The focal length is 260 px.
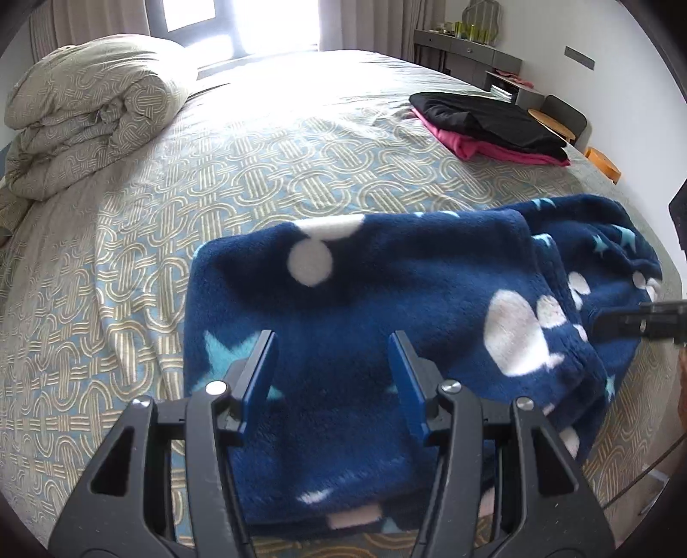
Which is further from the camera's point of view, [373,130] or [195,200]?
[373,130]

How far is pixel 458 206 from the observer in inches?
10.73

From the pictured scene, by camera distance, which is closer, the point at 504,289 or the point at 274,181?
the point at 504,289

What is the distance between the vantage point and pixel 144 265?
0.811 ft

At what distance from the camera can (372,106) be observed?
446 millimetres

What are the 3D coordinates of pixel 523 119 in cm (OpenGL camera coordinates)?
(38.4, 31.0, -35.6)

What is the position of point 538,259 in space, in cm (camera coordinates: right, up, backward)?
(17.1, 1.2, -17.0)

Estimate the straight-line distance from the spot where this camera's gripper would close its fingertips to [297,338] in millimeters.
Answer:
26

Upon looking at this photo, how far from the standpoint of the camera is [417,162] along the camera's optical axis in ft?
1.063

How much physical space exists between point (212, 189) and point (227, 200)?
3.9 cm

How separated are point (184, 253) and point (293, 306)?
0.172m

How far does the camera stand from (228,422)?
6.5cm

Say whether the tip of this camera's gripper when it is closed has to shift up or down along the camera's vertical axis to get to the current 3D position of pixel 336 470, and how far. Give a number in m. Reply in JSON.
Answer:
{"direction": "down", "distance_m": 0.062}

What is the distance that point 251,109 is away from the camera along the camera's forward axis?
19.01 inches

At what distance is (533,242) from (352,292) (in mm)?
162

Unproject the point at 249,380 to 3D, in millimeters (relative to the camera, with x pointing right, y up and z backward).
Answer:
(-28, -36, -81)

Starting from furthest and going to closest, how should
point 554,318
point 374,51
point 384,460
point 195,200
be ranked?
point 374,51 > point 195,200 > point 554,318 > point 384,460

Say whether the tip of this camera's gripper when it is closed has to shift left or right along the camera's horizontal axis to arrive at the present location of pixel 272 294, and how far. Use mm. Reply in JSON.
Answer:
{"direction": "left", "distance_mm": 36}

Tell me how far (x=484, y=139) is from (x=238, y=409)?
404 mm

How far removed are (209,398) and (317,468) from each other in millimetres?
74

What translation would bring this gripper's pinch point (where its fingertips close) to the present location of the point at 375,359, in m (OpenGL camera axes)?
(0.024, -0.012, -0.007)

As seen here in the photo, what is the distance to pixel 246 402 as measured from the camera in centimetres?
7.2

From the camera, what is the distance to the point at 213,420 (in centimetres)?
6.1

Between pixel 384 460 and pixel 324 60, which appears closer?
pixel 384 460

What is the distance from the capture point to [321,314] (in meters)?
0.154

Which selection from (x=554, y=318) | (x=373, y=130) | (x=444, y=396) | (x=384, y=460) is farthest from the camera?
(x=373, y=130)

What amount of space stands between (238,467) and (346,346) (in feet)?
0.294
